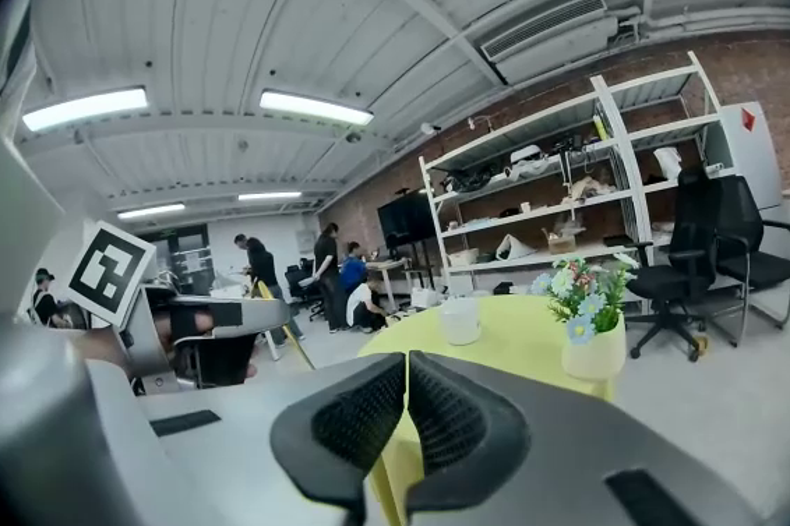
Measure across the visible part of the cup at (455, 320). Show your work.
Physical span ≈ 10.3 cm
Edges: (440, 322), (481, 319)
Span in the image = √((481 - 440)² + (322 - 319)²) = 41 px
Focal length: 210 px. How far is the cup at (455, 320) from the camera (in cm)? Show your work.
Depth = focal length · physical span / span in the image = 210 · 10.3 / 41 = 52.8 cm
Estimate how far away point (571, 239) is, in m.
1.607
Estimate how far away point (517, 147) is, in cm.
235.3
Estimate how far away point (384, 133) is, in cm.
360.8
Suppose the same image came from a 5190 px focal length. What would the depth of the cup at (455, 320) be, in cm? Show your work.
Depth = focal length · physical span / span in the image = 5190 · 10.3 / 41 = 1303.8 cm
